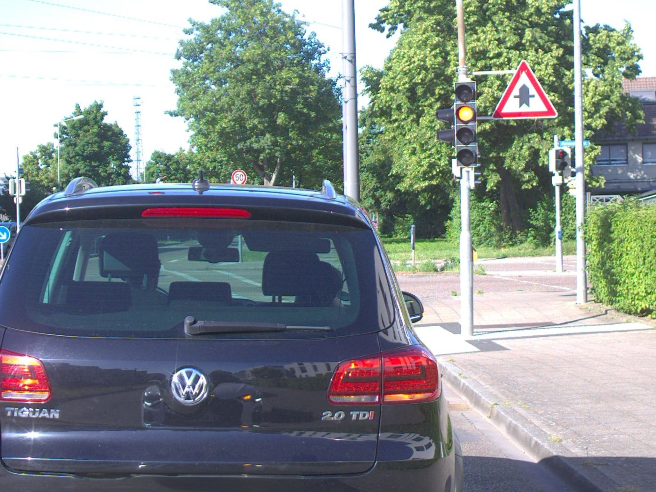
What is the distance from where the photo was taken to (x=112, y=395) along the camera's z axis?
4631mm

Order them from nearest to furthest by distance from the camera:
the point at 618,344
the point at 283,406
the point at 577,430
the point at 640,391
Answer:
the point at 283,406
the point at 577,430
the point at 640,391
the point at 618,344

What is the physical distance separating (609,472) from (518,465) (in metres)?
1.15

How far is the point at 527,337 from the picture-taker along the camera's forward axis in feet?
63.0

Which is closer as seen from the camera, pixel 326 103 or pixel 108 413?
pixel 108 413

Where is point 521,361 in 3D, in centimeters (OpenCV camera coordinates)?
(199, 117, 1563)

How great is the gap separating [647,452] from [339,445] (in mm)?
5206

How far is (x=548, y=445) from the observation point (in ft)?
32.9

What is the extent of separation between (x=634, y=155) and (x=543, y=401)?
60.8 meters

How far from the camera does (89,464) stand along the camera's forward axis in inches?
183

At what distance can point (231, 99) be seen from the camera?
70.1 metres

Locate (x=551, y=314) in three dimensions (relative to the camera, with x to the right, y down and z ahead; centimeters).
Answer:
(330, 100, 2252)

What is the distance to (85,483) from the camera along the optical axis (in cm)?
466

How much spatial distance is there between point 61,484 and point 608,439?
615 centimetres

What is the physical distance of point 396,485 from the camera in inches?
186

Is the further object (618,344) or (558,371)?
(618,344)

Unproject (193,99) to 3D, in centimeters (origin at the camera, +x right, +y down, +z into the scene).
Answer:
(-611, -662, 6882)

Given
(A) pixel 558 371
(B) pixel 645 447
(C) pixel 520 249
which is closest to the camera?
(B) pixel 645 447

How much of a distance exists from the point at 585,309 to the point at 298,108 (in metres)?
47.9

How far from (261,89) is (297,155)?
160 inches

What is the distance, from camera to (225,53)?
67940 mm

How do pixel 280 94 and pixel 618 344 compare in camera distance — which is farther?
pixel 280 94

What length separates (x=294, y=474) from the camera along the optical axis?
4.67 metres
